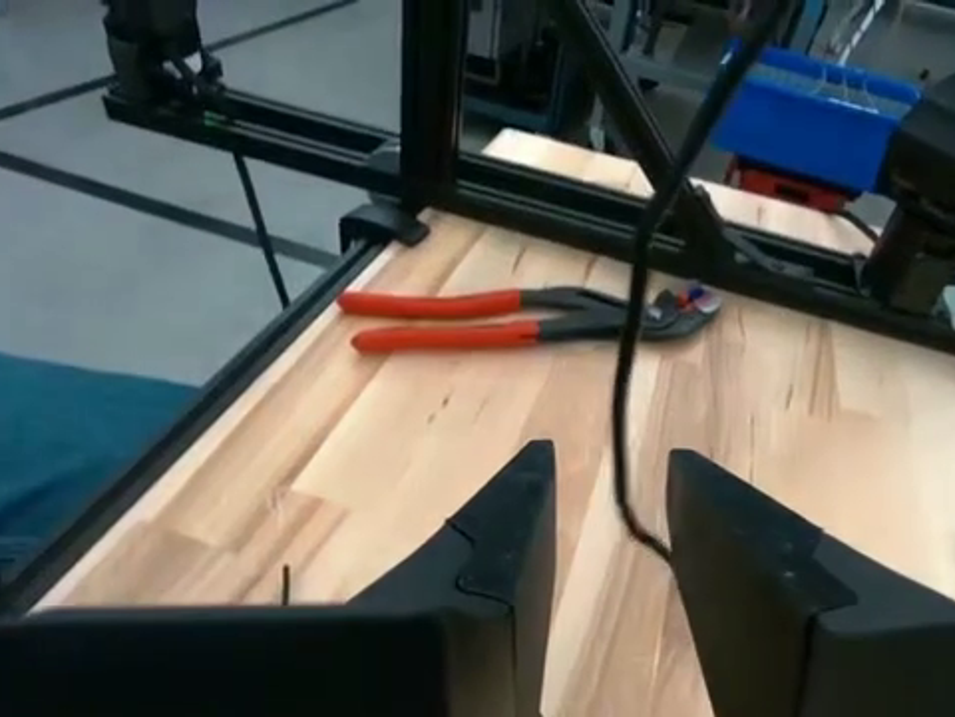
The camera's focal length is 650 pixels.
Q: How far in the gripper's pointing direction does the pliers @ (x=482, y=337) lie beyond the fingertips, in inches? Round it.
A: Around 10 in forward.
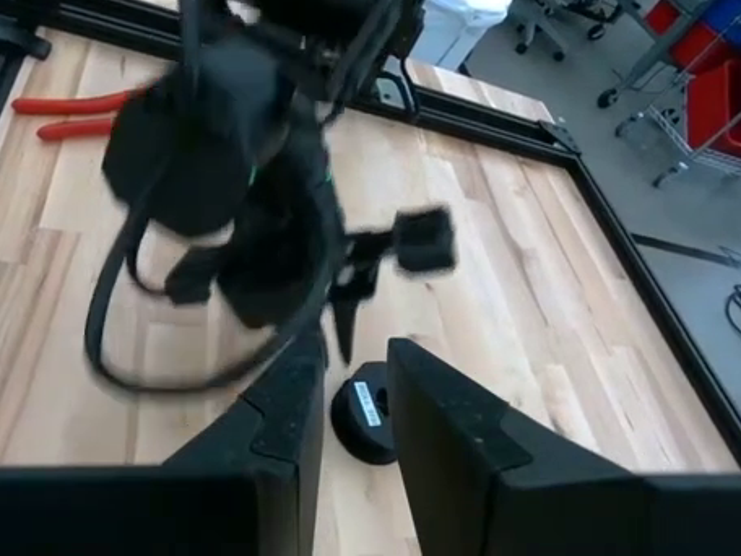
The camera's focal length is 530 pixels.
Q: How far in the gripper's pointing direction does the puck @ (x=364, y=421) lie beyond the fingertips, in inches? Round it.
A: Around 8 in forward.
